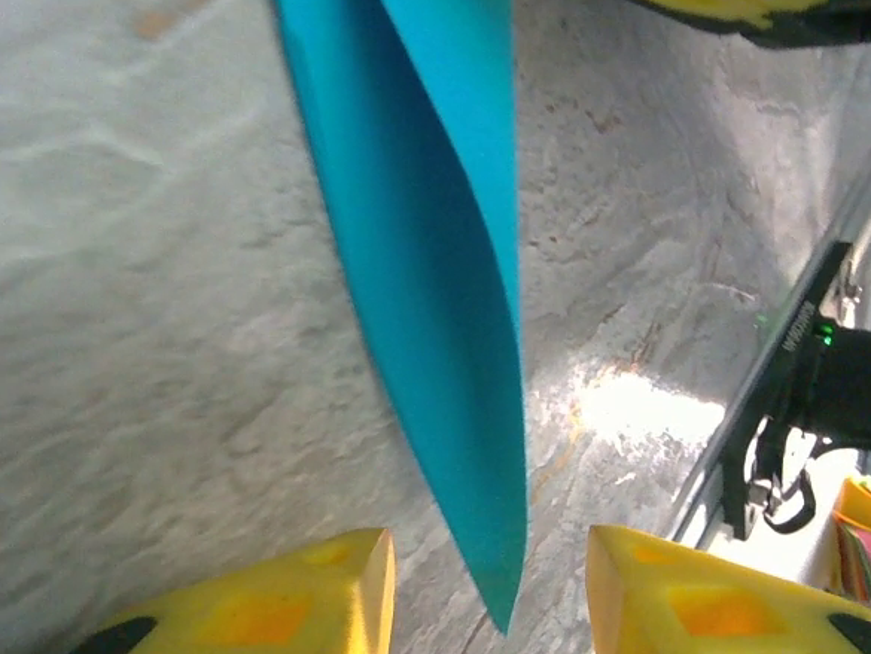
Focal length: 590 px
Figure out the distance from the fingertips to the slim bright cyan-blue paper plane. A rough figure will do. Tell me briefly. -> About 8 centimetres.
